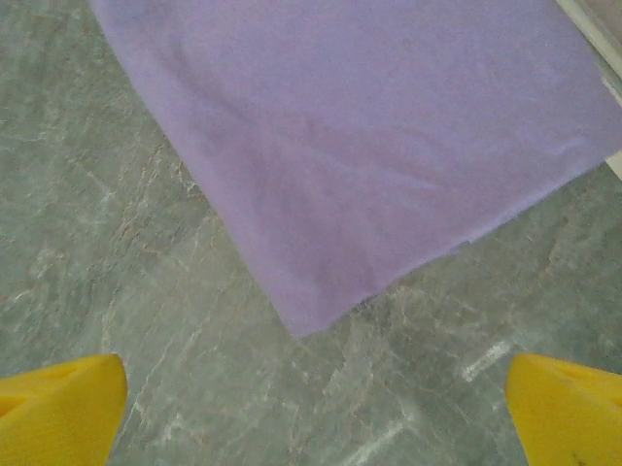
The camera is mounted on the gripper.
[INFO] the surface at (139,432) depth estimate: 28 centimeters
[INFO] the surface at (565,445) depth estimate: 7 centimeters
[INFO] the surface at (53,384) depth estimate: 7 centimeters
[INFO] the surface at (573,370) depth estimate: 8 centimeters
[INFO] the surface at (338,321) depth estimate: 27 centimeters
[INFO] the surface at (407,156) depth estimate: 24 centimeters
